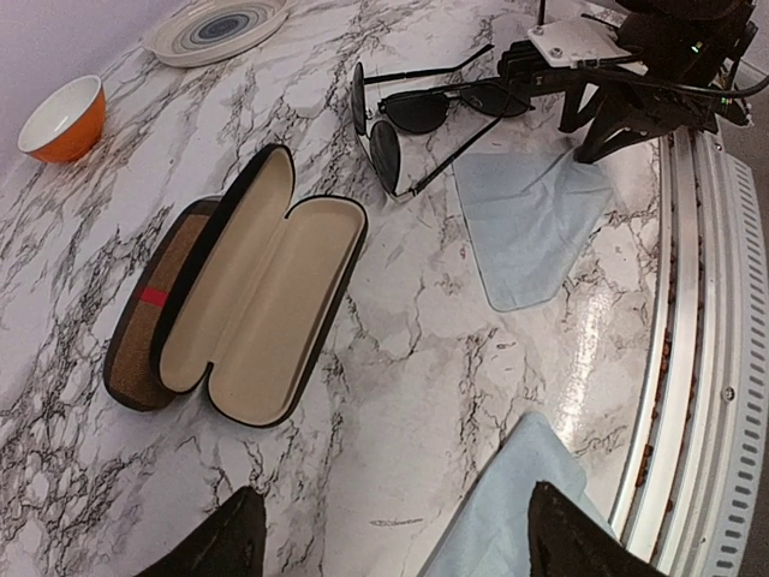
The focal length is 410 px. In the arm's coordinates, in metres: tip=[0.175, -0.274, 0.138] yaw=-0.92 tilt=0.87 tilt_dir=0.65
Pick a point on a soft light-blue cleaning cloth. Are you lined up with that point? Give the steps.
Soft light-blue cleaning cloth: at (484, 543)
Where the gripper would land if it went straight down: (399, 491)
Error right in the picture ≈ 0.047 m
Error up in the picture ≈ -0.034 m
Picture right, in the arm's axes = (cos(yaw), sin(yaw)) = (cos(-0.92), sin(-0.92)) = (0.606, -0.796)
Picture up, in the arm's axes = (-sin(yaw), cos(yaw)) = (0.796, 0.606)
Move = error right * picture right + error up * picture up = 0.047 * (0.606, -0.796) + (-0.034) * (0.796, 0.606) = (0.001, -0.058) m
Target = tip + move = (0.175, -0.274) + (0.001, -0.058) = (0.176, -0.332) m
Distance to move = sqrt(0.001^2 + (-0.058)^2) = 0.058 m
Lined up (within 0.02 m)? 0.058 >= 0.02, so no
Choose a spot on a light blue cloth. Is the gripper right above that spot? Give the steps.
Light blue cloth: at (532, 207)
Where the gripper would land if it went straight down: (399, 491)
Error right in the picture ≈ 0.105 m
Error up in the picture ≈ 0.190 m
Picture right, in the arm's axes = (cos(yaw), sin(yaw)) = (cos(-0.92), sin(-0.92)) = (0.606, -0.796)
Picture up, in the arm's axes = (-sin(yaw), cos(yaw)) = (0.796, 0.606)
Move = error right * picture right + error up * picture up = 0.105 * (0.606, -0.796) + 0.190 * (0.796, 0.606) = (0.215, 0.032) m
Target = tip + move = (0.175, -0.274) + (0.215, 0.032) = (0.390, -0.242) m
Distance to move = sqrt(0.215^2 + 0.032^2) = 0.217 m
Lined up (within 0.02 m)? 0.217 >= 0.02, so no
